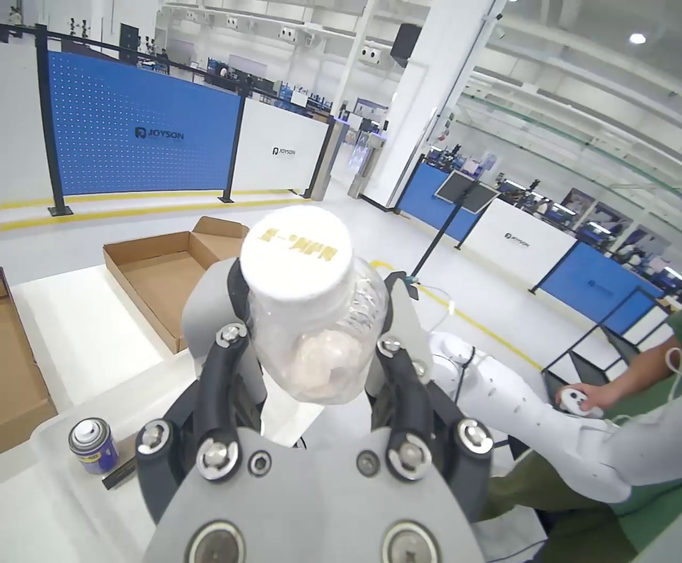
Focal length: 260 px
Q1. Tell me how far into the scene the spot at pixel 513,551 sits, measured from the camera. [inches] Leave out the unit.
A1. 41.5

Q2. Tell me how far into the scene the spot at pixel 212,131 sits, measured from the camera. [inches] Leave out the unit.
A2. 94.3

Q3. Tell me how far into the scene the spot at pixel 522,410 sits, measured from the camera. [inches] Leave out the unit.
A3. 16.3

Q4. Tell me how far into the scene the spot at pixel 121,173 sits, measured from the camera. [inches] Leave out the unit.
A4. 79.2

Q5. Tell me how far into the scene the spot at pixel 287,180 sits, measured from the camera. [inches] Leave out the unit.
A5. 144.6

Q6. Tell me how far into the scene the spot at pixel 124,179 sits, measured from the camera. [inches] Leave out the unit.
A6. 81.4

